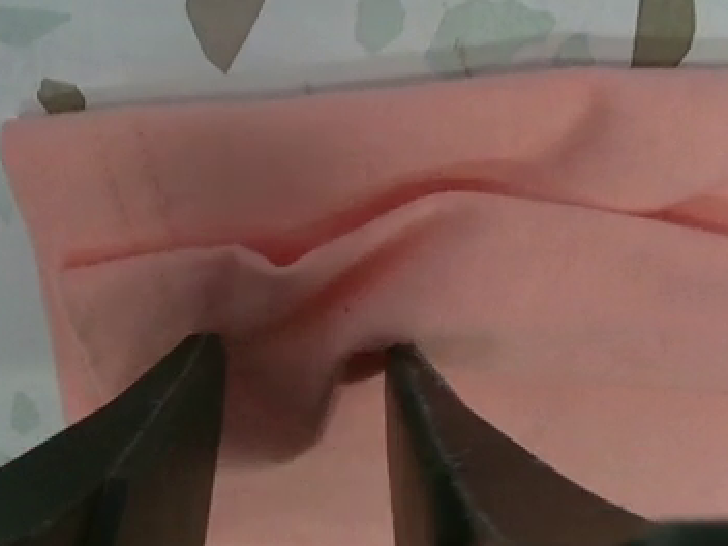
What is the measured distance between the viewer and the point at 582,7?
5.37 inches

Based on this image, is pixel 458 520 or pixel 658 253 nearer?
pixel 458 520

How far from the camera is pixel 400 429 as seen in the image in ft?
0.375

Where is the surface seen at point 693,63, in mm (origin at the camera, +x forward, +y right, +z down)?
(143, 59, -38)

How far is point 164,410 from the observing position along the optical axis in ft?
0.341

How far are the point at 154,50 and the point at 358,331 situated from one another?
2.47 inches

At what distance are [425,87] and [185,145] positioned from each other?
4.3 centimetres

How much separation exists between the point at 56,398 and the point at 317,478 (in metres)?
0.056

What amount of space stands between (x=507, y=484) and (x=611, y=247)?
0.255ft

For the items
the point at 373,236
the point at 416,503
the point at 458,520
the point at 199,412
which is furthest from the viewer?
the point at 373,236

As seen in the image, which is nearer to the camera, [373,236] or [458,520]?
[458,520]

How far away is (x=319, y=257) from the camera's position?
0.145 m

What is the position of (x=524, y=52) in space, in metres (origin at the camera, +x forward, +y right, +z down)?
(0.139, 0.028, -0.038)

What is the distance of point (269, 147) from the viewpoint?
139mm

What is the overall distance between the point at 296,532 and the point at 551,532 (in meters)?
0.121

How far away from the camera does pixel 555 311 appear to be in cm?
15.3

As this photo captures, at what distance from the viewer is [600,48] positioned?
0.140 metres

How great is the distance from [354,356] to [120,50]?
71mm

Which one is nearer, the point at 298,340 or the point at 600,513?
the point at 600,513

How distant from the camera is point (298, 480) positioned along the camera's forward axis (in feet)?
0.564

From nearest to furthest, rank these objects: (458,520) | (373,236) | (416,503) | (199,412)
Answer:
(458,520), (416,503), (199,412), (373,236)

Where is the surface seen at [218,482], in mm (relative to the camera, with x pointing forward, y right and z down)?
(171, -31, 44)

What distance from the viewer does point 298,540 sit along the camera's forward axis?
18.1cm
